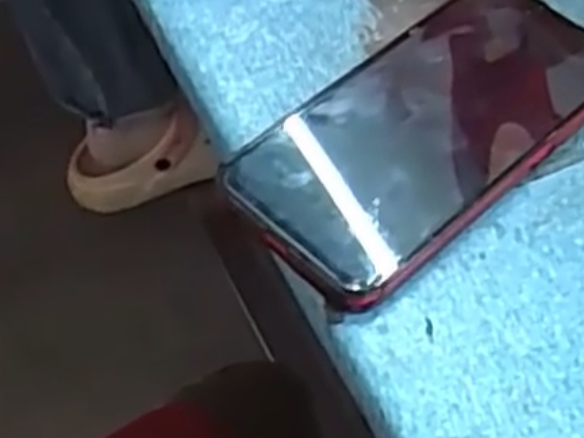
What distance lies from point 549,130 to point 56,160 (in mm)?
878

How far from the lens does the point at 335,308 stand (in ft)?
1.066

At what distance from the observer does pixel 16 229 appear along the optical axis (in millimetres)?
1177

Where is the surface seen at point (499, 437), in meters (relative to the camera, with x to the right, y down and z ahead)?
(0.063, 0.066, 0.300)

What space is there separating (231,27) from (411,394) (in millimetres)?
172

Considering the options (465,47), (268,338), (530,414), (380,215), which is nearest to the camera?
(530,414)

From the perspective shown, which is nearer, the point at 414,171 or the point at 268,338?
the point at 414,171

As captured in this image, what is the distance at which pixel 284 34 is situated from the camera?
401 mm

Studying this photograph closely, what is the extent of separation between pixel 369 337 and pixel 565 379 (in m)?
0.064

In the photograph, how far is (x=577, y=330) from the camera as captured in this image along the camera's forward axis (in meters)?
0.321

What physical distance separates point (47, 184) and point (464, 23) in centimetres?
84.2

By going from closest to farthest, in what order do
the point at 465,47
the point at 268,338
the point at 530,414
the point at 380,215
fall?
1. the point at 530,414
2. the point at 380,215
3. the point at 465,47
4. the point at 268,338

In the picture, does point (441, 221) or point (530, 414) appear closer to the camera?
point (530, 414)

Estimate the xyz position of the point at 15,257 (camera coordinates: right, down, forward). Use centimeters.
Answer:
(-31.9, 4.5, 118.3)

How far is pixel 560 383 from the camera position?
310 millimetres

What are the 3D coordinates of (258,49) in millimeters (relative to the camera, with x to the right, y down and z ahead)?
(-13, -67, 396)

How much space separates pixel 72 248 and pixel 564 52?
0.868m

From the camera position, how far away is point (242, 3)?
41.0 cm

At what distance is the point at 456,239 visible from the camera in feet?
1.119

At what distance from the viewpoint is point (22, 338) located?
3.901 ft

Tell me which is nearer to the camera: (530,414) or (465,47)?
(530,414)

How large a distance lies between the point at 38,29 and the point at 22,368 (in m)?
0.415

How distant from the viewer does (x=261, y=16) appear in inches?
16.01
